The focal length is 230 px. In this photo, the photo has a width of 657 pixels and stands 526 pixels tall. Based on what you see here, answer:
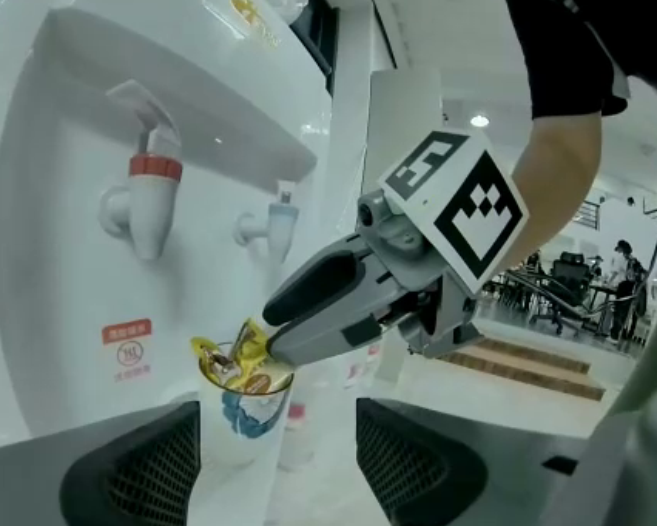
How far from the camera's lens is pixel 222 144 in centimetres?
17.4

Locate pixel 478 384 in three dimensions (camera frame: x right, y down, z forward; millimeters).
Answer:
(1351, 1002, 1748)

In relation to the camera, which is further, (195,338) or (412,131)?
(412,131)

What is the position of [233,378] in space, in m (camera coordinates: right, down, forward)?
(-0.070, 0.088, 0.152)

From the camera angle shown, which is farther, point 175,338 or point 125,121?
point 175,338

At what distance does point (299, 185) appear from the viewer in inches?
10.55

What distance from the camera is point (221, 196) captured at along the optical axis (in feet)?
0.61

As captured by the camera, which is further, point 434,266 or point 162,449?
point 434,266

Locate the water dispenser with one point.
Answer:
(42,205)

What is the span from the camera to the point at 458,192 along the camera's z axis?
11.8 centimetres

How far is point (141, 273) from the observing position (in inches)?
4.99

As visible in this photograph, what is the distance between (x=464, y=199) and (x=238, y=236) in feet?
0.60

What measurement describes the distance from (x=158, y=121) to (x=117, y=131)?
0.05 metres

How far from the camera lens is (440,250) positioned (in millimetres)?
124

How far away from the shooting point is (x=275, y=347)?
16.0cm

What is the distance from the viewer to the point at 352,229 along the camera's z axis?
1.43m

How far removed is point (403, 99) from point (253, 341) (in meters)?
1.71

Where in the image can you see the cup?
(242, 420)

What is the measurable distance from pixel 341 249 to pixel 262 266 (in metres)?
0.10
